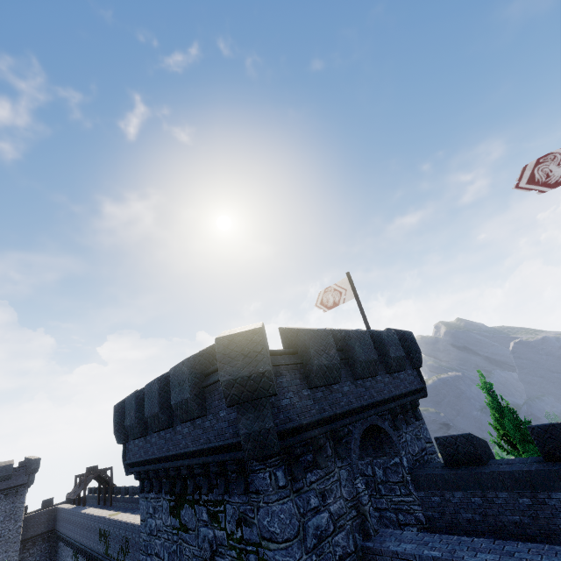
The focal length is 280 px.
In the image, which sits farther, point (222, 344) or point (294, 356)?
point (294, 356)

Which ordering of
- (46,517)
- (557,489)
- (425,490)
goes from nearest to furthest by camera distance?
(557,489), (425,490), (46,517)

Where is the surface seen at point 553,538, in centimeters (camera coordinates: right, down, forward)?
(751, 710, 771)

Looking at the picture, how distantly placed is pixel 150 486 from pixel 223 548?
5500 mm

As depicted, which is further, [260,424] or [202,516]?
[202,516]

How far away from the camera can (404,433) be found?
11.8m

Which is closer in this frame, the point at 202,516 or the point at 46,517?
the point at 202,516

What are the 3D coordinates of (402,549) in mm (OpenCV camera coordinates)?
(3126, 6869, 7172)

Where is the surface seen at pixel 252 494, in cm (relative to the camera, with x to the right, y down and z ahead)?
(-75, 566, 741)

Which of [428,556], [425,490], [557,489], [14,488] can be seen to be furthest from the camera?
[14,488]

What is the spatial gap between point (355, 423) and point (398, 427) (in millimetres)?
2619

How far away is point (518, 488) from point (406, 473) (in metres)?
3.43

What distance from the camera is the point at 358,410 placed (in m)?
9.87

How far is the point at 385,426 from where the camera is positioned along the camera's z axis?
11008 millimetres

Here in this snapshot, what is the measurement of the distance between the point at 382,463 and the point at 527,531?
4.40 meters

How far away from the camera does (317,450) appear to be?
8.28 meters

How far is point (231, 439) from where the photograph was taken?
750 centimetres

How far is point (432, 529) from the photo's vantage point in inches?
385

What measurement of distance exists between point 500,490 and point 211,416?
30.0 feet

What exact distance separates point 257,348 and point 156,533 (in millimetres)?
9813

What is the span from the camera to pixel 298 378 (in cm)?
864

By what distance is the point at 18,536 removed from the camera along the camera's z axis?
35500mm

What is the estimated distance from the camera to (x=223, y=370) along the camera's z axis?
24.4 feet
